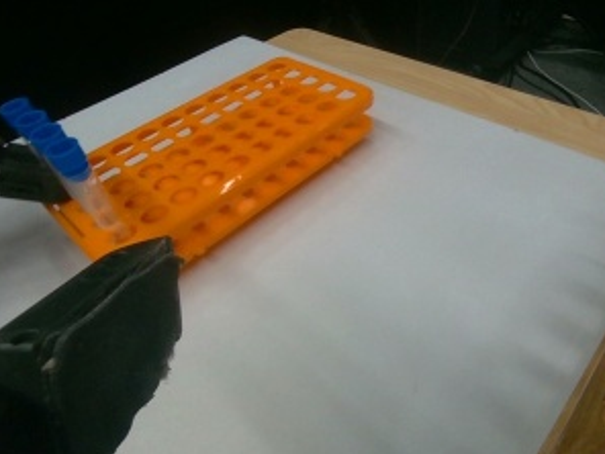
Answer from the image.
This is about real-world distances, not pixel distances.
distance from point (72,252) to point (503,283) is roughly 0.311 meters
Of the two, point (503,283) and point (389,68), the farther is point (389,68).
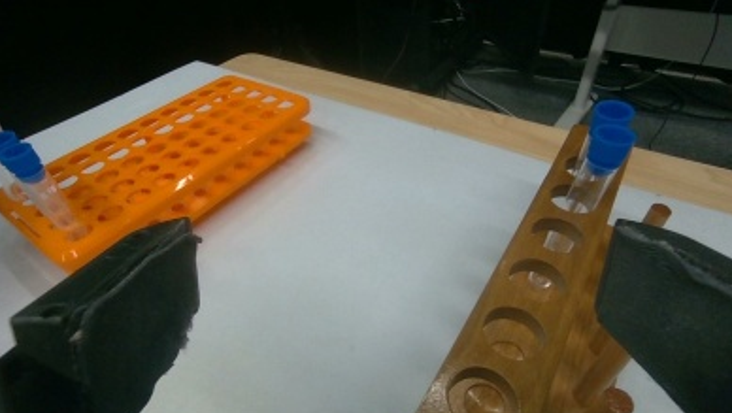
distance from point (329,287) to point (91,249) is roughly 0.157 meters
Of the two, point (415,398) and point (329,287), the farther is point (329,287).
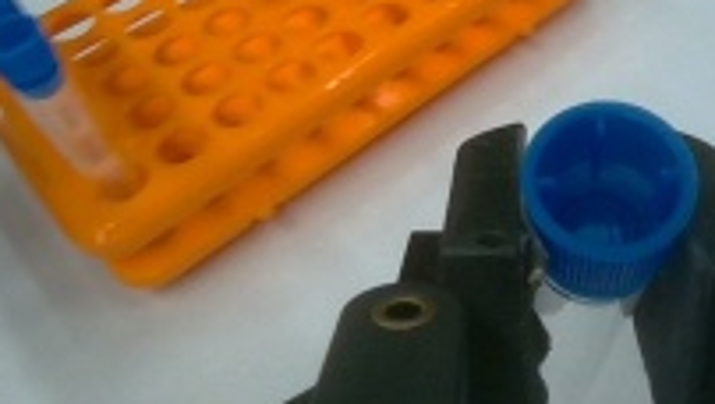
distance from point (461,317) to point (476,221) is roughly 0.013 meters
Of the two, point (500,373) and point (461,118), the farther is point (461,118).
